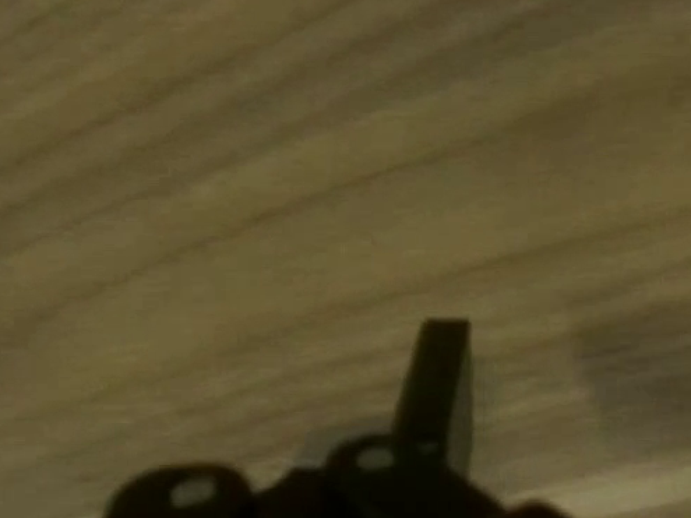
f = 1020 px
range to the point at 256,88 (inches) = 7
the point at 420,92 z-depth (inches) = 7
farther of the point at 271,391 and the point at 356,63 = point at 271,391
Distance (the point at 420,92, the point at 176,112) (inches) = 2
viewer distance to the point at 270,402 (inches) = 8
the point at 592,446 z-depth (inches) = 7
